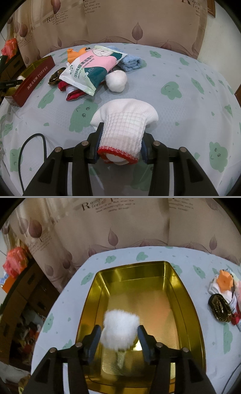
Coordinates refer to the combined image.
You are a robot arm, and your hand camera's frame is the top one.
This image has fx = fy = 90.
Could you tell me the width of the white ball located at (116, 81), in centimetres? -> around 3.8 cm
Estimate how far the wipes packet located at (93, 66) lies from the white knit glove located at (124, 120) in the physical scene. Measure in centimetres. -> around 11.1 cm
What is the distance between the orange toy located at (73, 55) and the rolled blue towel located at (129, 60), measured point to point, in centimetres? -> around 14.4 cm
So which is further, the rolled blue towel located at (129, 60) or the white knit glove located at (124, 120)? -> the rolled blue towel
